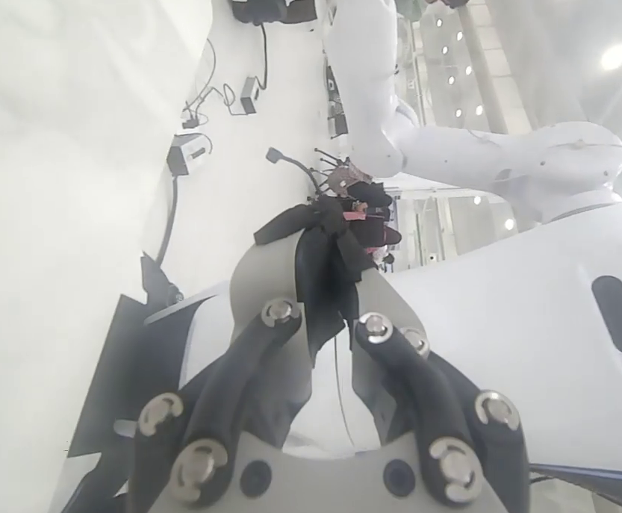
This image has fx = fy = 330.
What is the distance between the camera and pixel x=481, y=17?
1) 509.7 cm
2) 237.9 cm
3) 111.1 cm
1

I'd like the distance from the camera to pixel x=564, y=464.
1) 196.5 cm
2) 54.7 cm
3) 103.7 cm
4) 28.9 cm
4

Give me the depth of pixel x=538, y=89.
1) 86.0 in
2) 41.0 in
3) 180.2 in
3

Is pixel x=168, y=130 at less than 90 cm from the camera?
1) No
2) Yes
2

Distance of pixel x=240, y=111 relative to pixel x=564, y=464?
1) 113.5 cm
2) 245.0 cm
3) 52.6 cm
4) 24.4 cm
2

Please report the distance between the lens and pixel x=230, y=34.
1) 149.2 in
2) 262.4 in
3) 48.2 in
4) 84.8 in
4

